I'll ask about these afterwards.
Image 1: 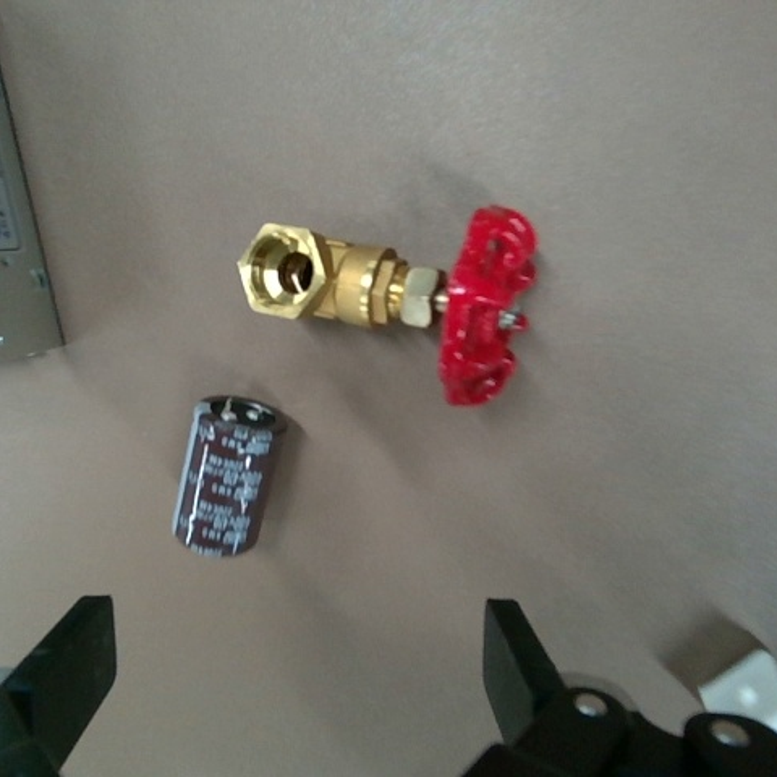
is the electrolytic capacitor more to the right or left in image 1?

left

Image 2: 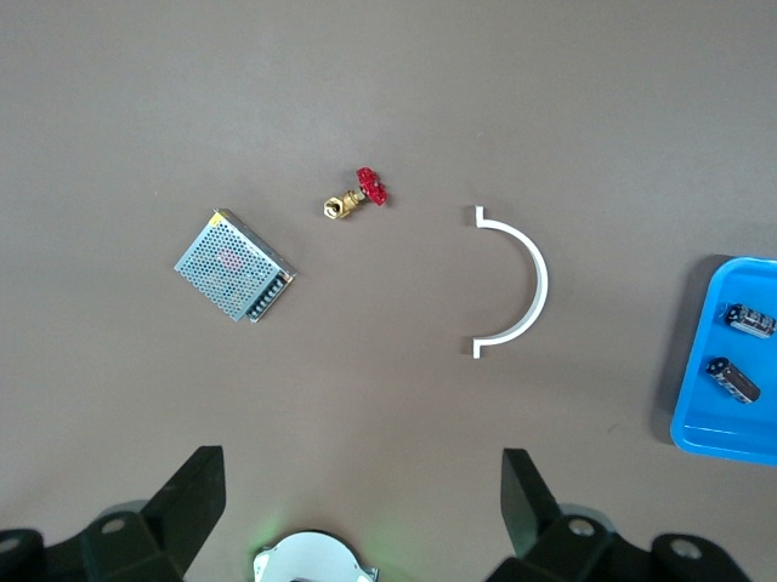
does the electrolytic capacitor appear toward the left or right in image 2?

right

